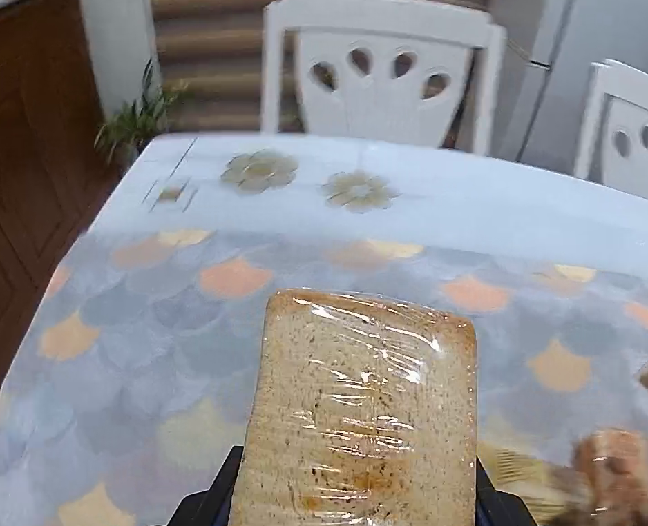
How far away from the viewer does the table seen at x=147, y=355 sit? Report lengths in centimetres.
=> 28.3 centimetres, roughly.
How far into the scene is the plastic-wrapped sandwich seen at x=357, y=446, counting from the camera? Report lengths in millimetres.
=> Close to 84 millimetres.
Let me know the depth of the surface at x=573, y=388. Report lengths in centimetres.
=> About 27.1 centimetres from the camera.
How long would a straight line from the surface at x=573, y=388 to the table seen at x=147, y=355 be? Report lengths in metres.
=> 0.318 metres or so.
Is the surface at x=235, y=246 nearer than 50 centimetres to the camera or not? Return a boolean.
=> True
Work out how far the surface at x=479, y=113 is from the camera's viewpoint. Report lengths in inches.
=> 25.0 inches, roughly.
